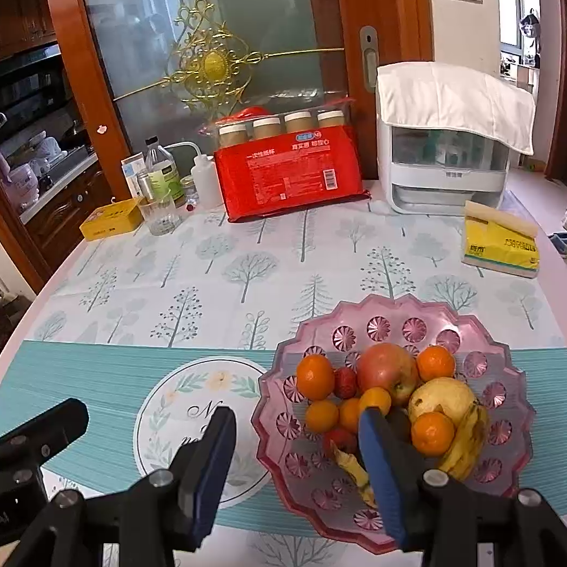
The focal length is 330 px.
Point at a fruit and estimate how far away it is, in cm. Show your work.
Pixel: (387, 365)
Edge pixels: (358, 360), (418, 382)
Apparent size = sqrt((418 - 358)^2 + (382 - 360)^2) = 64 px
Real size: about 6.7 cm
Depth = focal length * real size / apparent size = 330 * 6.7 / 64 = 34.5 cm
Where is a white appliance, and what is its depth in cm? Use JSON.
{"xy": [450, 125], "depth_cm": 42.3}
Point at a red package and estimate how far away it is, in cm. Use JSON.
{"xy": [285, 172], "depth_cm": 59.9}
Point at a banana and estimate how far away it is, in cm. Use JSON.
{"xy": [465, 450], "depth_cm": 24.8}
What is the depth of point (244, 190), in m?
0.611
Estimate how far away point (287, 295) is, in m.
0.503
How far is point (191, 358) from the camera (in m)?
0.448
